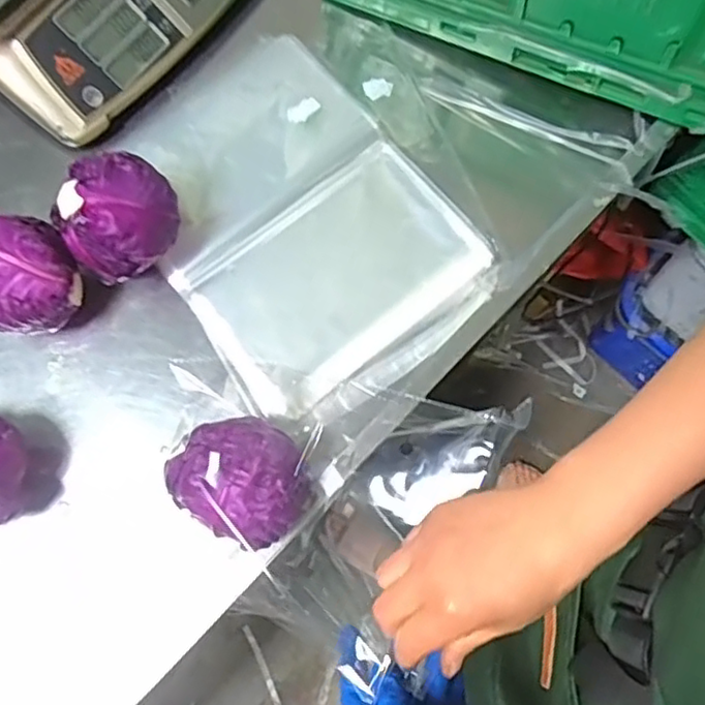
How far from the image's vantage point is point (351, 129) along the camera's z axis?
26.45 inches

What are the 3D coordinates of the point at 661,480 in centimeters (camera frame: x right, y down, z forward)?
(16.5, 6.8, 34.9)

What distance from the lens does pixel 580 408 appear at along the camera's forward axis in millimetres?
1421

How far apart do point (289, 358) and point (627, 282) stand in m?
0.807

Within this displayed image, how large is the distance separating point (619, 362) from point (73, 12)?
121.1 centimetres

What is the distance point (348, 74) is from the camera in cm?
69.5

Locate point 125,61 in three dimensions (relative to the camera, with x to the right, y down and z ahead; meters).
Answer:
(-0.230, -0.296, 0.664)

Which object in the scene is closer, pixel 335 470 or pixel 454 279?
pixel 335 470

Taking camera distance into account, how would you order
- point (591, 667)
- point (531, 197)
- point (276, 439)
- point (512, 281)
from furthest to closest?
1. point (531, 197)
2. point (512, 281)
3. point (276, 439)
4. point (591, 667)

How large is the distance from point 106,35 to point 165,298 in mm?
271

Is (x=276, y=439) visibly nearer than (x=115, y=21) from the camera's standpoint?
Yes

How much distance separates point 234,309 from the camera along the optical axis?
639 millimetres

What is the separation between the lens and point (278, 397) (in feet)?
2.010

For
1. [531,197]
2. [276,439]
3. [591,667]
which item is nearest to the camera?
[591,667]

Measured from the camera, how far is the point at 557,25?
0.613m

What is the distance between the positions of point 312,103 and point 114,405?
36.4cm

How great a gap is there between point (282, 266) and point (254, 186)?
0.287 feet

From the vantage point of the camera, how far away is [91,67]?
0.651 meters

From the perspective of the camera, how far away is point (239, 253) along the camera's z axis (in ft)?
2.127

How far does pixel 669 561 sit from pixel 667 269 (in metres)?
0.798

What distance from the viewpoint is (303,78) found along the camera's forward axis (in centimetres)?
68.3

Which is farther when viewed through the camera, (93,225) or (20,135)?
(20,135)

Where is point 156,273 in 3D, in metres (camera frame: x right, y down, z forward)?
(-0.195, -0.079, 0.650)
